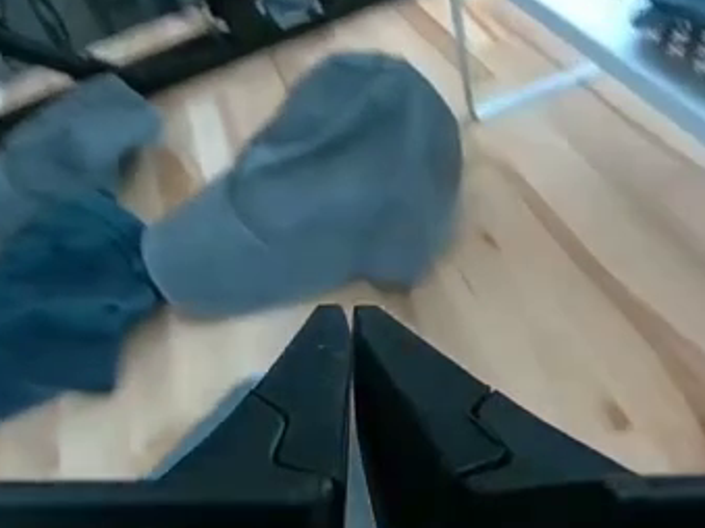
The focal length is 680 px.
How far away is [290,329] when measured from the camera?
1.467 ft

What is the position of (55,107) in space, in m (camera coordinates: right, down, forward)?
(-0.279, -0.147, 0.607)

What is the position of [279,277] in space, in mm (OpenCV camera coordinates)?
(-49, 9, 453)

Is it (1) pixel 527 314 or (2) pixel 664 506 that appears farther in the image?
(1) pixel 527 314

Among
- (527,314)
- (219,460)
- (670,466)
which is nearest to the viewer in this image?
(219,460)

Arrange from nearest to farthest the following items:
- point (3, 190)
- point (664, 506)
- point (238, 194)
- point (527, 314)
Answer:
1. point (664, 506)
2. point (527, 314)
3. point (238, 194)
4. point (3, 190)

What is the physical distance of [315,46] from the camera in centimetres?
69.7

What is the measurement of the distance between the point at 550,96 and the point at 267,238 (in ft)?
0.865

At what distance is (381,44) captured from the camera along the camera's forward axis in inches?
26.33

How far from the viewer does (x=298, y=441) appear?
0.065 meters

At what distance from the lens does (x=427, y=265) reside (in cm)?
44.1

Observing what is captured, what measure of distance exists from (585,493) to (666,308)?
388 millimetres

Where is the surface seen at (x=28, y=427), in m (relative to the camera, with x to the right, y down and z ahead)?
(-0.216, 0.109, 0.438)

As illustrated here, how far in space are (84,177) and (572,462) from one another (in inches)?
22.02

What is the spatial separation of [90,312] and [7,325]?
2.28 inches

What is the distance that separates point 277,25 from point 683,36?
1.590ft

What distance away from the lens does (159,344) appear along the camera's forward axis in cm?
46.4

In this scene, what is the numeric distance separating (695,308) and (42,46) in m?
0.625

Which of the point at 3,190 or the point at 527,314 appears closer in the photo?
the point at 527,314

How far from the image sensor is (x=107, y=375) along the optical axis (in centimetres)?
44.0

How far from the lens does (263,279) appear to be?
455 mm

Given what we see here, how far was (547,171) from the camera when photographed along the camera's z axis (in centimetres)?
49.2

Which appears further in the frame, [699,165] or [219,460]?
[699,165]
